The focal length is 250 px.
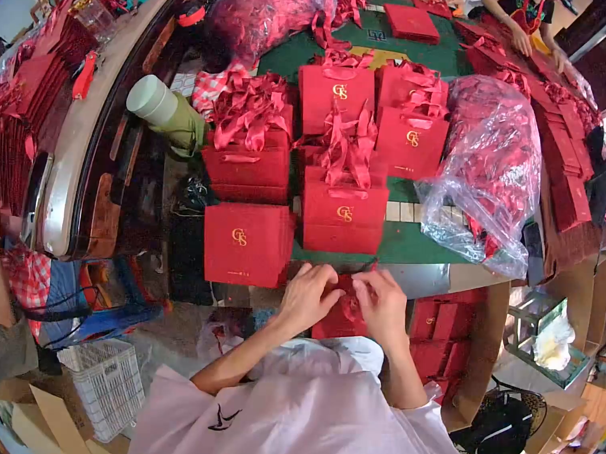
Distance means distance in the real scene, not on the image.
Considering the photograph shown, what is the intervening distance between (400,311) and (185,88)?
0.692 m

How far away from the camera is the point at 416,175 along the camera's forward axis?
1.550ft

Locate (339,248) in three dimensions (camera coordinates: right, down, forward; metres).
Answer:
(0.066, 0.039, 0.452)

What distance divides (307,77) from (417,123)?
23.0 centimetres

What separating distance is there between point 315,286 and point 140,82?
437 mm

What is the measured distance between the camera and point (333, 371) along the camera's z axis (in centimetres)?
44.0

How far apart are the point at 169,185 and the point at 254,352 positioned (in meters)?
0.426

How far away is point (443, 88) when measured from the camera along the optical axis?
14.75 inches

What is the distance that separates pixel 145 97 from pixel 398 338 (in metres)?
0.525

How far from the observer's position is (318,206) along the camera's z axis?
416mm

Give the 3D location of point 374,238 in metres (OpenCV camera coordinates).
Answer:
(0.128, 0.021, 0.433)

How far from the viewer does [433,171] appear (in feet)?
1.508

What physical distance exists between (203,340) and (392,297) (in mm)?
611

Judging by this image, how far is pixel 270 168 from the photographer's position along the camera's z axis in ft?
1.340

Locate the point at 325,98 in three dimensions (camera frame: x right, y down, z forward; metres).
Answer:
(0.043, -0.249, 0.434)

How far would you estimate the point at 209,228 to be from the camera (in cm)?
42.6

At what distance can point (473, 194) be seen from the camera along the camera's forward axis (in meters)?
0.358

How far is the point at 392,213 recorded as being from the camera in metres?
0.469
